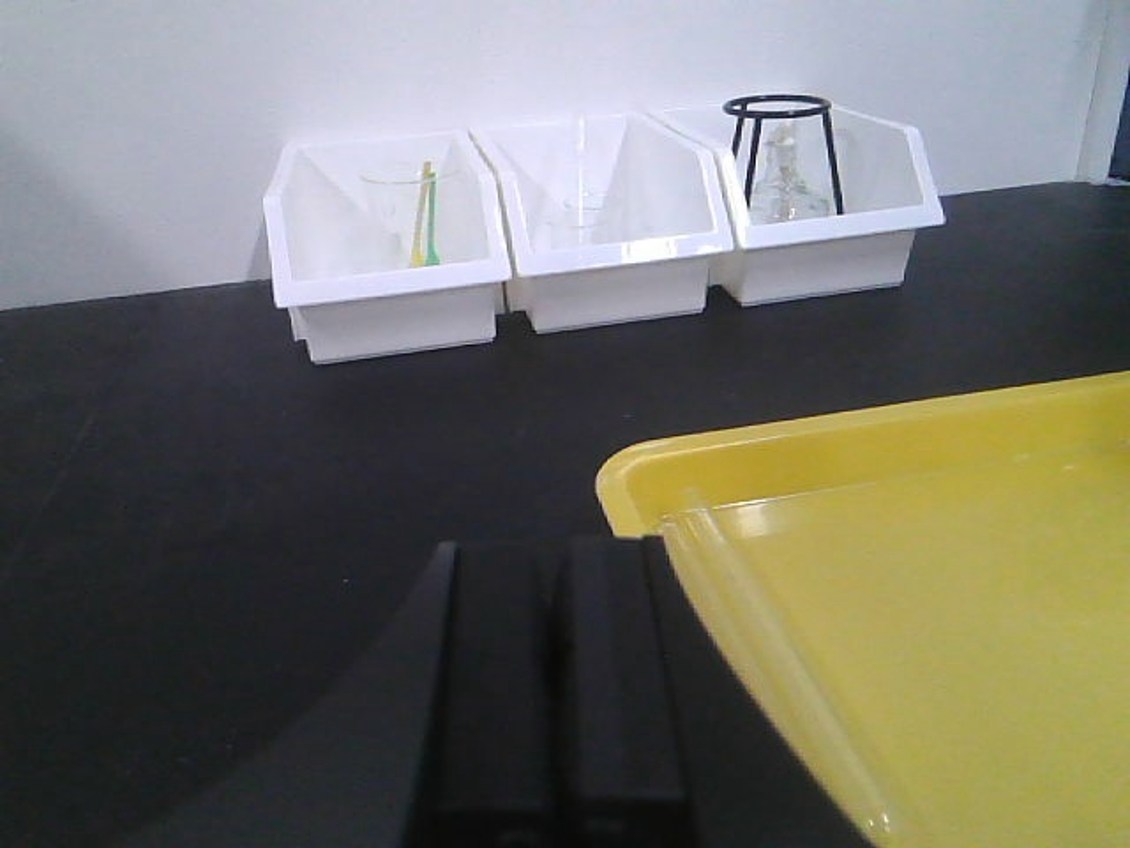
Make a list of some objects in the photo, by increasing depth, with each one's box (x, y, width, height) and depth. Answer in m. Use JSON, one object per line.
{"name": "yellow tray", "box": [597, 373, 533, 475], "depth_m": 0.370}
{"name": "black metal ring stand", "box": [722, 94, 122, 122], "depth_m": 0.682}
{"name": "white plastic bin", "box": [655, 104, 290, 202], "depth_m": 0.683}
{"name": "clear plastic bottle", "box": [750, 120, 82, 104], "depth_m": 0.727}
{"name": "white plastic bin", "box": [263, 132, 247, 232], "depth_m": 0.754}
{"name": "white plastic bin", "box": [471, 115, 262, 217], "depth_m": 0.801}

